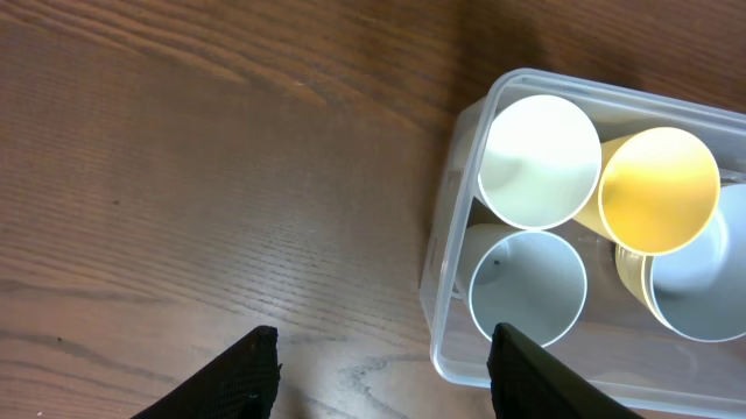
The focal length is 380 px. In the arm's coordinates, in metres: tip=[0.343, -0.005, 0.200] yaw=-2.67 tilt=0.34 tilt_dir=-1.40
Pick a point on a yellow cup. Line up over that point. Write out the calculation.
Yellow cup: at (648, 210)
Spot straight below the gripper: (346, 217)
Error right in the picture ≈ 0.200 m
Error up in the picture ≈ 0.015 m
Picture right, in the arm's axes = (cos(yaw), sin(yaw)) = (cos(-2.67), sin(-2.67)) = (-0.891, -0.454)
Picture up, in the arm's axes = (-sin(yaw), cos(yaw)) = (0.454, -0.891)
Move = error right · picture right + error up · picture up = 0.200 · (-0.891, -0.454) + 0.015 · (0.454, -0.891) = (-0.171, -0.104) m
New position = tip + move = (0.343, -0.005) + (-0.171, -0.104) = (0.172, -0.109) m
Length of the move = √((-0.171)² + (-0.104)²) = 0.200 m
Already lined up (within 0.02 m)? 0.200 ≥ 0.02, so no
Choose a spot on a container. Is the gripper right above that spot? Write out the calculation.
Container: at (667, 373)
Spot straight below the gripper: (346, 217)
Error right in the picture ≈ 0.301 m
Error up in the picture ≈ -0.151 m
Picture right, in the arm's axes = (cos(yaw), sin(yaw)) = (cos(-2.67), sin(-2.67)) = (-0.891, -0.454)
Picture up, in the arm's axes = (-sin(yaw), cos(yaw)) = (0.454, -0.891)
Move = error right · picture right + error up · picture up = 0.301 · (-0.891, -0.454) + (-0.151) · (0.454, -0.891) = (-0.337, -0.002) m
New position = tip + move = (0.343, -0.005) + (-0.337, -0.002) = (0.006, -0.007) m
Length of the move = √((-0.337)² + (-0.002)²) = 0.337 m
Lined up (within 0.02 m)? 0.337 ≥ 0.02, so no
